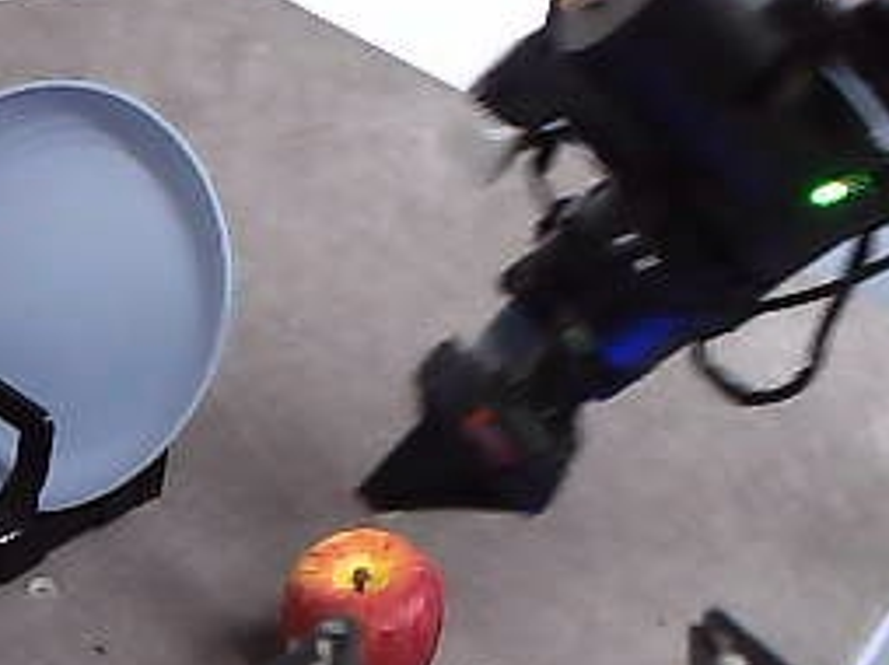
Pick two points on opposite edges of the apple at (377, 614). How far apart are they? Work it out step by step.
Real size ≈ 7.0 cm
Edges: (306, 555), (432, 660)
Size in the image = √((432 − 306)² + (660 − 555)²) = 164 px
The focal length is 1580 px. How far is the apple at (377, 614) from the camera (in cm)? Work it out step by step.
Distance = focal length × real size ÷ size in the image = 1580 × 7.0 ÷ 164 = 67.4 cm
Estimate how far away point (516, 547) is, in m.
0.801
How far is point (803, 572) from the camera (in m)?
0.840
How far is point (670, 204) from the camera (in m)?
0.491
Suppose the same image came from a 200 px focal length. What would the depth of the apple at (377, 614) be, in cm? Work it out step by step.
Distance = focal length × real size ÷ size in the image = 200 × 7.0 ÷ 164 = 8.5 cm
